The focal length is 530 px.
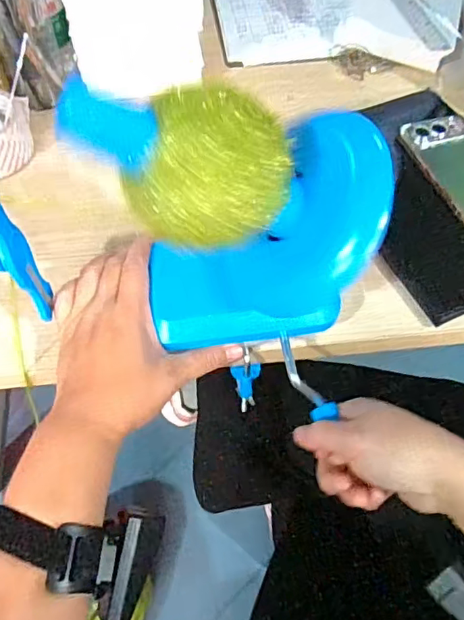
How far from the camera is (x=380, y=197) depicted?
1.040ft

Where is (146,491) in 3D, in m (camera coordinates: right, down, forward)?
(-0.168, 0.353, 1.044)

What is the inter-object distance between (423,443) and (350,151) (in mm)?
197

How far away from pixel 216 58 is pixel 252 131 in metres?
0.442

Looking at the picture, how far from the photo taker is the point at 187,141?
26.9cm

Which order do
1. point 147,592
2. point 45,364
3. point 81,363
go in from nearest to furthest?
point 81,363, point 45,364, point 147,592

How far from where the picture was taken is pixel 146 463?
1.150 m

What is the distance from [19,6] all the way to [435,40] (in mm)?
467

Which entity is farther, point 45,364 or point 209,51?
point 209,51

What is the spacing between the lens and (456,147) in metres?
0.536

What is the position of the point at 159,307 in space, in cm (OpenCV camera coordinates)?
(-5.5, -0.2, 39.3)

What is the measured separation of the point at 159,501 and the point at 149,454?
0.135 m

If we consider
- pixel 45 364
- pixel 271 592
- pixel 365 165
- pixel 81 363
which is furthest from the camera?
pixel 271 592

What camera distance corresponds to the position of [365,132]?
33.6 centimetres

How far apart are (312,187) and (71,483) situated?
238 mm

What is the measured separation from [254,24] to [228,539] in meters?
0.884

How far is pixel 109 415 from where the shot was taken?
1.150ft

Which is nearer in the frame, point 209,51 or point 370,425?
point 370,425

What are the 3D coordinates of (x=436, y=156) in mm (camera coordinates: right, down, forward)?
(206, -155, 532)

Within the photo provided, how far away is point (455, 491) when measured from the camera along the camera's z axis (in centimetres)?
33.7

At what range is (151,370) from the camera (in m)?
0.370

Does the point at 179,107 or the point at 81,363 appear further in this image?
the point at 81,363

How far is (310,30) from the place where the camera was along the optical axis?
26.98 inches
